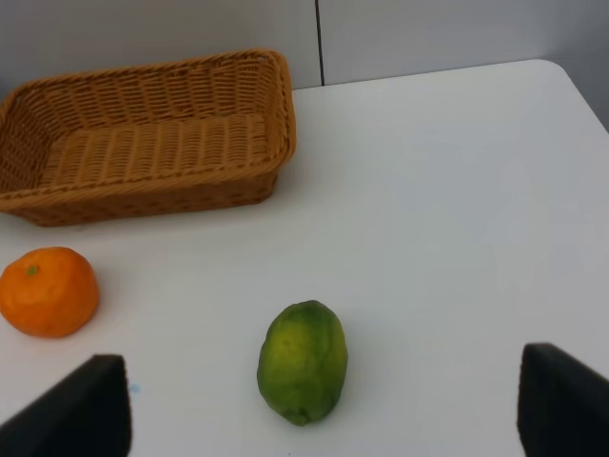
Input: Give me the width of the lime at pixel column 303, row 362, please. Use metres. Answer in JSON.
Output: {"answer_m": 0.06}
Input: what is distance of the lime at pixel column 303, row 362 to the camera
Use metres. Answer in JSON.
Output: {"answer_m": 0.36}
